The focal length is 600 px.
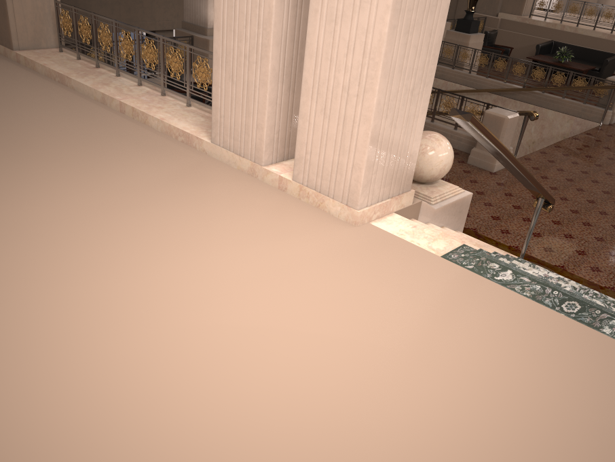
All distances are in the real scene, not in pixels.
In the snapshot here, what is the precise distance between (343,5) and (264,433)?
2913 mm

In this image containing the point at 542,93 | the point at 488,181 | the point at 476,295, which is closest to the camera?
the point at 476,295

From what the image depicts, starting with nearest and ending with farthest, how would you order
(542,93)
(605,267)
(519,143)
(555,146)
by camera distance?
1. (605,267)
2. (519,143)
3. (555,146)
4. (542,93)

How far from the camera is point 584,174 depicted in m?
9.33

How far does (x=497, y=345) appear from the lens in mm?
3379

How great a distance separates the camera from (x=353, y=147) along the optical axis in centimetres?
441

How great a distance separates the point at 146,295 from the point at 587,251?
5.37 m

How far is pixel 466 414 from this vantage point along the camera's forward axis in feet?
9.31

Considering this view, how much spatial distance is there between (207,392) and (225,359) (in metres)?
0.27

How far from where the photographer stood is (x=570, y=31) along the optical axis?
657 inches

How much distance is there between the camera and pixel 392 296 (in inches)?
147

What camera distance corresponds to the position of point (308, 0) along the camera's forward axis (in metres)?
4.84

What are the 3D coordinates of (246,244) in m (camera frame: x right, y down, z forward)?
(-0.42, 0.10, 4.14)

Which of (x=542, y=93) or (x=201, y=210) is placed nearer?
(x=201, y=210)

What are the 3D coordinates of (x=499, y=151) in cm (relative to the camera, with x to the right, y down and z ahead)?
(137, -56, 438)

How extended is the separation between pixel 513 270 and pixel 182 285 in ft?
7.50

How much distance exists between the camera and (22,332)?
3037 mm

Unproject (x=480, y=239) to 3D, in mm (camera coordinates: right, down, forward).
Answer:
(1979, 102, 6880)

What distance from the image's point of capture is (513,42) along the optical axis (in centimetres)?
1766

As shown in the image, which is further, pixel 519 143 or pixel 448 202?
pixel 519 143

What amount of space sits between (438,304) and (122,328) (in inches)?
74.3

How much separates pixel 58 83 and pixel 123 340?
515 centimetres

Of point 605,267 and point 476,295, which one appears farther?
point 605,267
